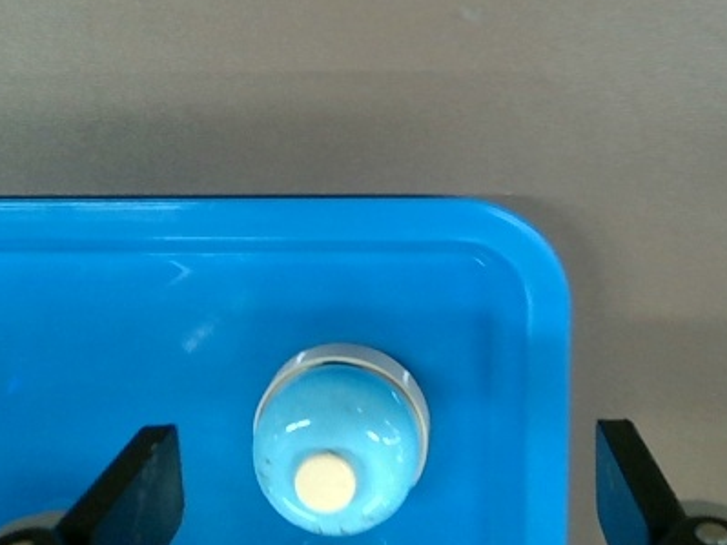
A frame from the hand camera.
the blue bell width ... 0.061 metres
